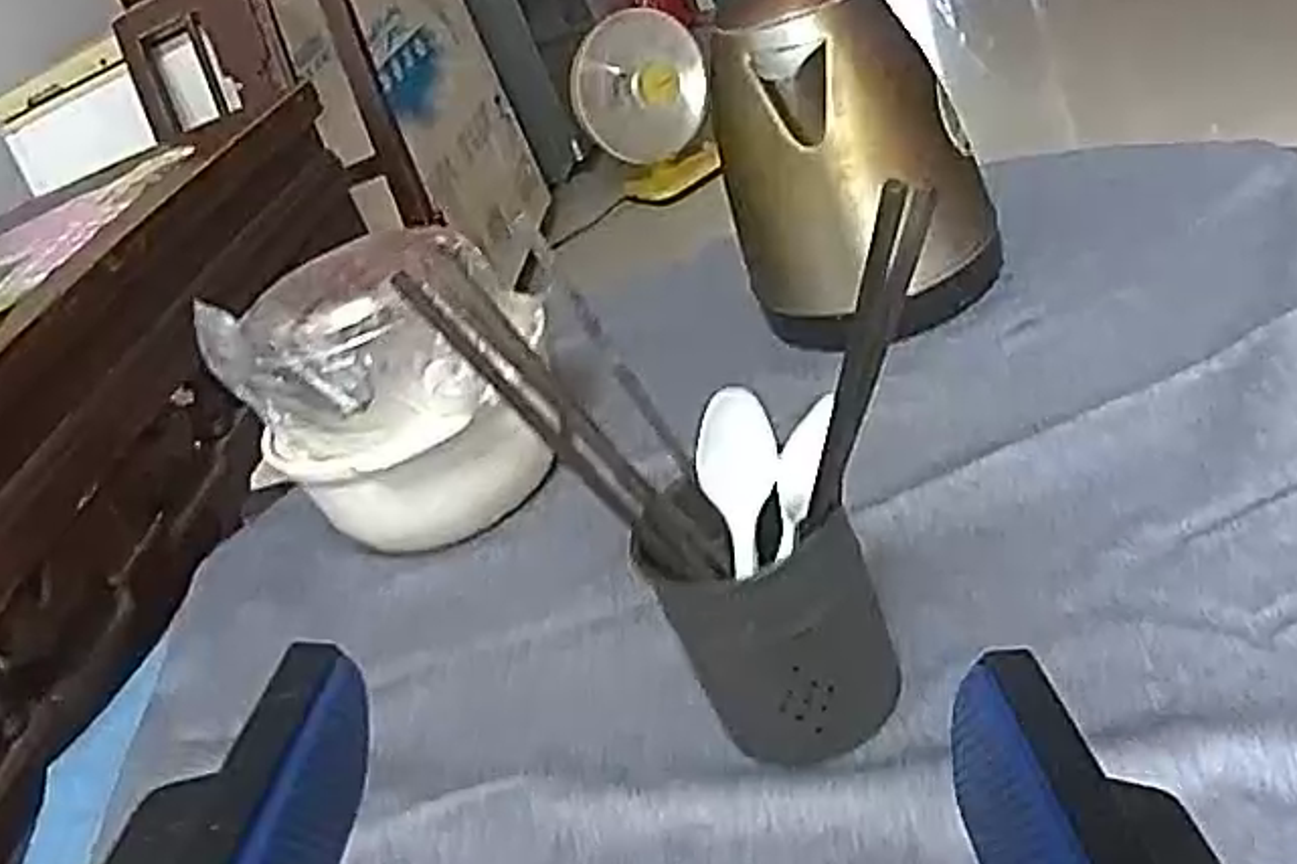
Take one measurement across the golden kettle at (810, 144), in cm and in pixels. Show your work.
Physical span ~ 14.0 cm
Edge pixels: (722, 174), (948, 98)
Apparent span = sqrt((948 - 722)**2 + (174 - 98)**2) = 238 px
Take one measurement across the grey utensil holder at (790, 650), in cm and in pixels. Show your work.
Physical span ~ 7.3 cm
Edge pixels: (693, 667), (879, 605)
Apparent span = sqrt((879 - 693)**2 + (667 - 605)**2) = 196 px
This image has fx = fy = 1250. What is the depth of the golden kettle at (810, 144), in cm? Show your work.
Depth = focal length * physical span / apparent span = 1250 * 14.0 / 238 = 73.5 cm
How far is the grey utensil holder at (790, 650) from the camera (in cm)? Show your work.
Depth = focal length * physical span / apparent span = 1250 * 7.3 / 196 = 46.6 cm
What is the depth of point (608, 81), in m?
2.762
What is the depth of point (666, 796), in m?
0.476
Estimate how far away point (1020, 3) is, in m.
3.246
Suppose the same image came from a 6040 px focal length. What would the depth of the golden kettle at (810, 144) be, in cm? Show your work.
Depth = focal length * physical span / apparent span = 6040 * 14.0 / 238 = 355.3 cm
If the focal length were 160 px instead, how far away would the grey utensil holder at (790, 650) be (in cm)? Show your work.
Depth = focal length * physical span / apparent span = 160 * 7.3 / 196 = 6.0 cm
